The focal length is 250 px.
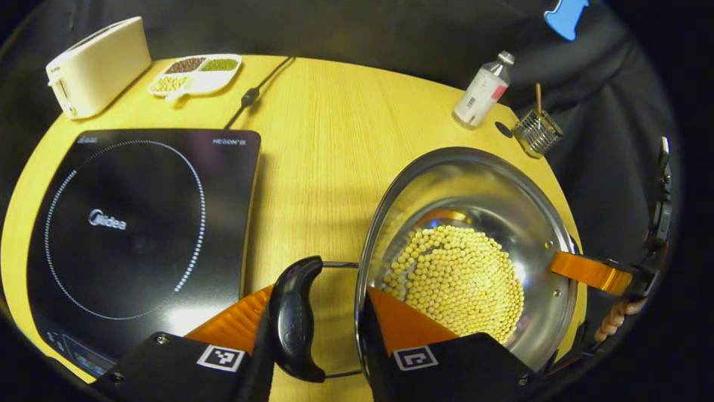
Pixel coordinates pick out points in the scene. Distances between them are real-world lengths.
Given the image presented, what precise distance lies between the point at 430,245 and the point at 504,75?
0.344 m

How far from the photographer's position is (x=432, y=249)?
0.705ft

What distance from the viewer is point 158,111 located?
0.244 meters

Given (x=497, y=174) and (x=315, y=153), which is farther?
(x=315, y=153)

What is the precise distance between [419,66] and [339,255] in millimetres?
467

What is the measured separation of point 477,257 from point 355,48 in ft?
1.511

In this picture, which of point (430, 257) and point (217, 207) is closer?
point (217, 207)

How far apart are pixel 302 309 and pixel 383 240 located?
9.5 centimetres

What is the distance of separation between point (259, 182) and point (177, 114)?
0.620 feet

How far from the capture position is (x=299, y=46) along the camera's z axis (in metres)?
0.381

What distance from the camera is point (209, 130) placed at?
0.201 metres

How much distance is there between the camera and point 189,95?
27.4 centimetres

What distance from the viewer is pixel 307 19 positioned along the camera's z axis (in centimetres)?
31.9

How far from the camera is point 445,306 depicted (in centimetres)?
18.8

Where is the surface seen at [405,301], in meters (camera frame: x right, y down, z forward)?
(0.043, 0.095, 0.185)

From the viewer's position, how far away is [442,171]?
0.182 meters

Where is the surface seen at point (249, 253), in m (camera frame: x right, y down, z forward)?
(-0.094, 0.055, 0.197)

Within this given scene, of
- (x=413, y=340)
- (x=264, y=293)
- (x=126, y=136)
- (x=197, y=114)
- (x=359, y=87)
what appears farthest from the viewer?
(x=359, y=87)

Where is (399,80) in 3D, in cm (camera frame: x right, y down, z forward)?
(9.7, -28.2, 44.2)

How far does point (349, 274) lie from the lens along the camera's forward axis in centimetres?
21.2

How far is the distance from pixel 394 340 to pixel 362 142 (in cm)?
27.4

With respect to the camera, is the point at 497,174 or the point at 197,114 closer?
the point at 497,174

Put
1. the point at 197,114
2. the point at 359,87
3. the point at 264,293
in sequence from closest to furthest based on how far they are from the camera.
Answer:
1. the point at 264,293
2. the point at 197,114
3. the point at 359,87
